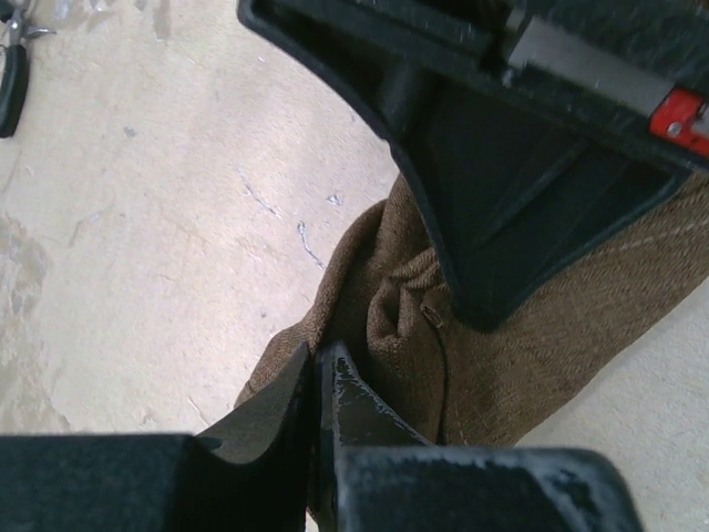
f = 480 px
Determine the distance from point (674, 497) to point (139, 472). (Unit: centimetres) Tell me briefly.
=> As the crow flies, point (674, 497) to point (139, 472) is 17.4cm.
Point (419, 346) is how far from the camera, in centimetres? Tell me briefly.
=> Seen from the camera, point (419, 346) lies at a depth of 15.0cm.
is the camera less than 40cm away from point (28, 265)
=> yes
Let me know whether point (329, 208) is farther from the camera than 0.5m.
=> no
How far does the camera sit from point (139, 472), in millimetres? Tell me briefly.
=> From where the picture was taken, point (139, 472) is about 32mm away.
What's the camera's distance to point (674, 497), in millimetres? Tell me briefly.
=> The distance from the camera to point (674, 497) is 149mm.
